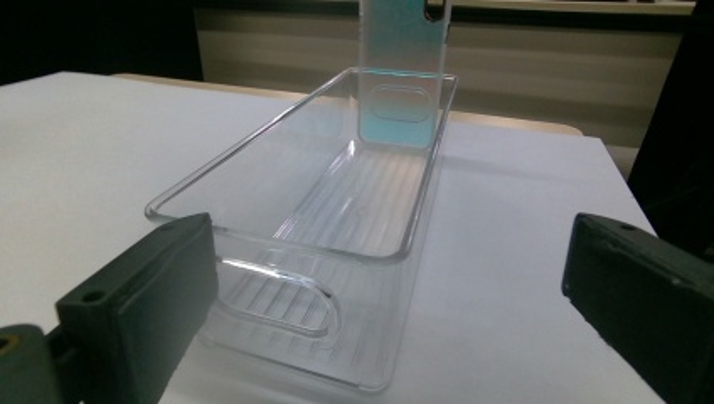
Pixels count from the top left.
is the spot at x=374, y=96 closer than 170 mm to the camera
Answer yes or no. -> No.
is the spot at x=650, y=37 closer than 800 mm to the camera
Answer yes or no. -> No.
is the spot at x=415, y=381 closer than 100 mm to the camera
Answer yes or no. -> No.
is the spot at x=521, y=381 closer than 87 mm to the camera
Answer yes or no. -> No.
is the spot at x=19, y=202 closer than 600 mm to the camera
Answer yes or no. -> Yes.
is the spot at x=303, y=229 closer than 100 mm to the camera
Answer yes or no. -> No.
